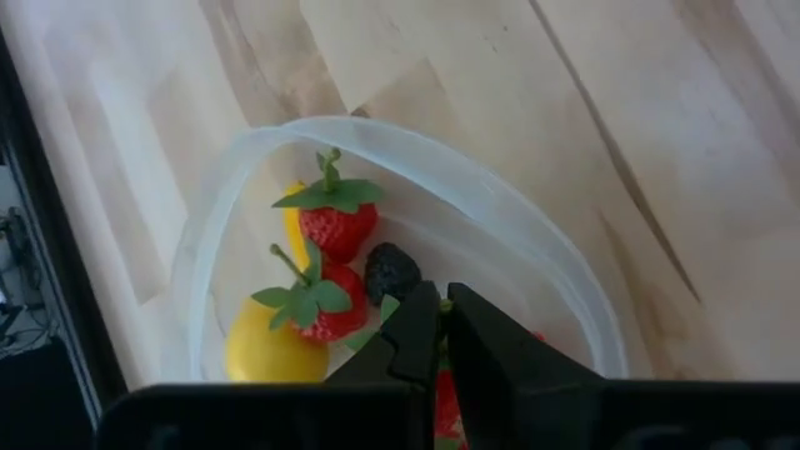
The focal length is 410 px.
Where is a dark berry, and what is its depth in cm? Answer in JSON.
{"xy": [393, 275], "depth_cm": 15.4}
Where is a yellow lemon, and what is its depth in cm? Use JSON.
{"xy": [270, 356], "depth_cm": 16.0}
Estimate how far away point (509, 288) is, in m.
0.153
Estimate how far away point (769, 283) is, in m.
0.118
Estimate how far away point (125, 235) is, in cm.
28.5
